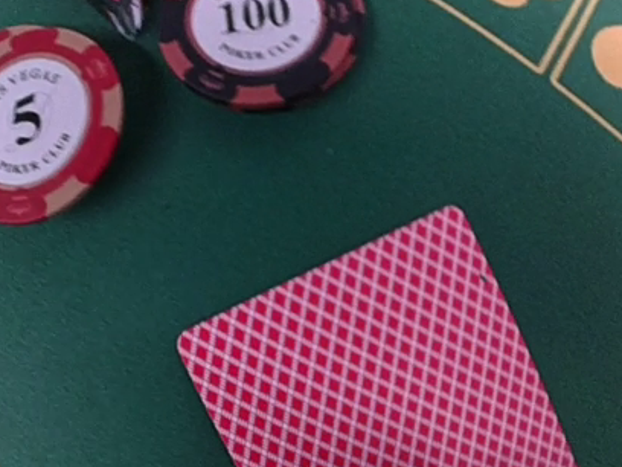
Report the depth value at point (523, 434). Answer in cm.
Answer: Approx. 9.9cm
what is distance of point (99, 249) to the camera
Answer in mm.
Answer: Approx. 100mm
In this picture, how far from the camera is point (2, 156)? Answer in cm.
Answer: Approx. 8.8cm
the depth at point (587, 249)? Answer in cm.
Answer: Approx. 10.7cm
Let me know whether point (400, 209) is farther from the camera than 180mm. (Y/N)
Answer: N
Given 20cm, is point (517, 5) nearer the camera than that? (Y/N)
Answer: Y
